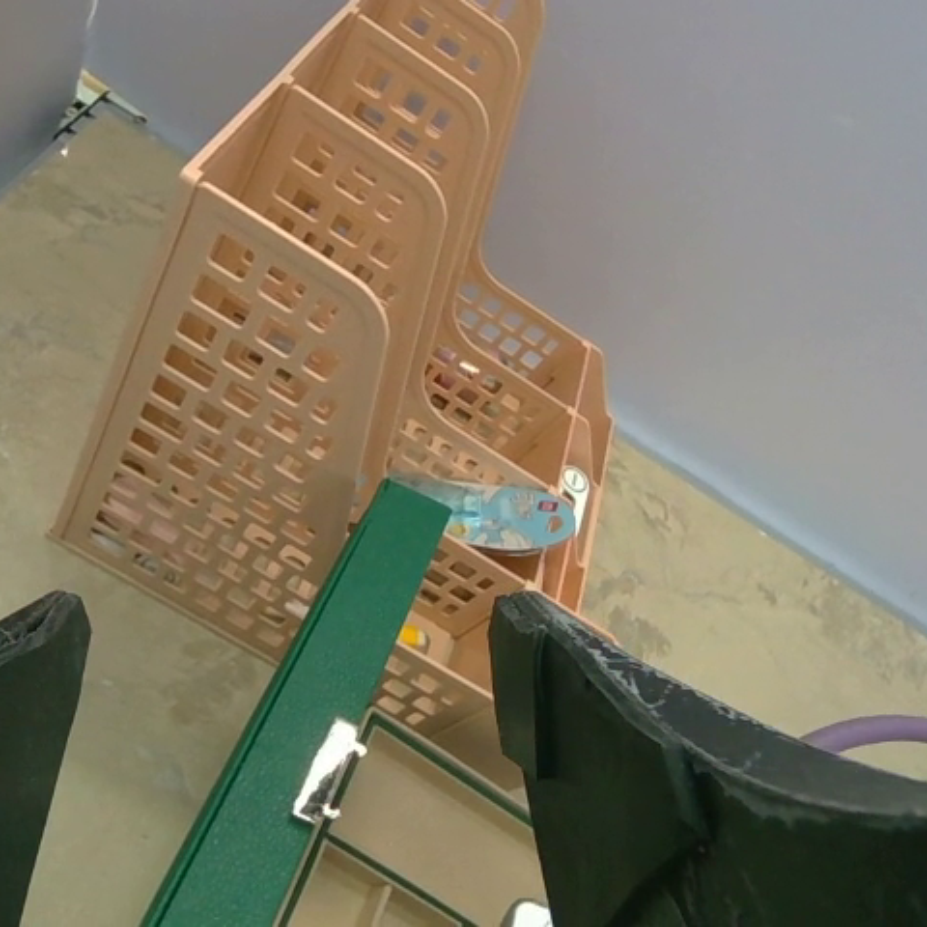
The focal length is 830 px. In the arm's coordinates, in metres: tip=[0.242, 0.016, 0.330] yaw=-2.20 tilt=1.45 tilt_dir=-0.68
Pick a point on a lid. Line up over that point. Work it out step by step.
Lid: pixel (362, 580)
Going straight down, the gripper lands at: (46, 881)
Offset right in the picture: about 0.062 m
Offset up in the picture: about 0.068 m
Picture right, in the arm's axes = (cos(yaw), sin(yaw)) = (cos(-2.20), sin(-2.20)) = (-0.589, -0.808)
Picture up, in the arm's axes = (-sin(yaw), cos(yaw)) = (0.808, -0.589)
Move = offset right * picture right + offset up * picture up = 0.062 * (-0.589, -0.808) + 0.068 * (0.808, -0.589) = (0.018, -0.090) m
Target = tip + move = (0.242, 0.016) + (0.018, -0.090) = (0.260, -0.074) m
Length of the move = sqrt(0.018^2 + (-0.090)^2) = 0.092 m
Lined up already (within 0.02 m)? 0.092 >= 0.02, so no
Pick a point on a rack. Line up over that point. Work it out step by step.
Rack: pixel (284, 387)
Going straight down, the gripper lands at: (46, 881)
Offset right in the picture: about 0.033 m
Offset up in the picture: about 0.152 m
Picture right, in the arm's axes = (cos(yaw), sin(yaw)) = (cos(-2.20), sin(-2.20)) = (-0.589, -0.808)
Picture up, in the arm's axes = (-sin(yaw), cos(yaw)) = (0.808, -0.589)
Move = offset right * picture right + offset up * picture up = 0.033 * (-0.589, -0.808) + 0.152 * (0.808, -0.589) = (0.103, -0.116) m
Target = tip + move = (0.242, 0.016) + (0.103, -0.116) = (0.345, -0.100) m
Length of the move = sqrt(0.103^2 + (-0.116)^2) = 0.155 m
Lined up already (within 0.02 m)? 0.155 >= 0.02, so no
